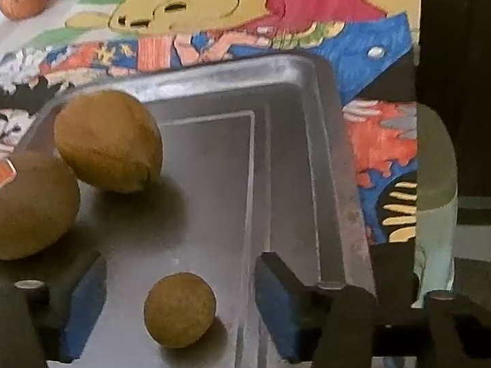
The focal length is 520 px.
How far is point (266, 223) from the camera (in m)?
0.235
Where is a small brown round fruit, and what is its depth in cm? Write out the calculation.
Pixel: (180, 310)
Edge pixels: (152, 337), (207, 282)
Size in the image = √((207 − 152)² + (337 − 282)²) = 78 px
True size ≈ 3.0 cm
Distance from the camera = focal length × true size ÷ size in the image = 520 × 3.0 ÷ 78 = 20.0 cm
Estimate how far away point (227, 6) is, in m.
0.496
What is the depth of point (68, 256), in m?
0.244
